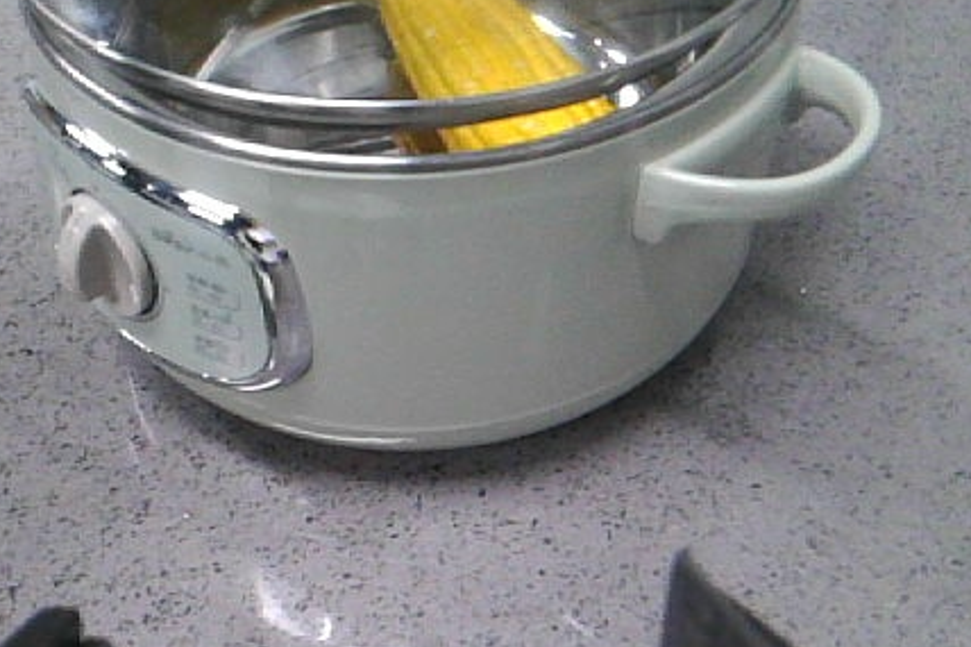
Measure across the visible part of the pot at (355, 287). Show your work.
Physical size ≈ 22.8 cm
Edge pixels: (39, 152), (870, 152)
Size in the image = 870 - 39 = 831 px
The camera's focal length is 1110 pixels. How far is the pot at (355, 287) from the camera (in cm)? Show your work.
Distance from the camera = focal length × physical size / size in the image = 1110 × 22.8 / 831 = 30.5 cm
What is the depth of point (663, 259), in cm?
31.6
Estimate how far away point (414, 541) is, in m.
0.358
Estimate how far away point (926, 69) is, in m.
0.504
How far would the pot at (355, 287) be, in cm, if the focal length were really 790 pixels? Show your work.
Distance from the camera = focal length × physical size / size in the image = 790 × 22.8 / 831 = 21.7 cm
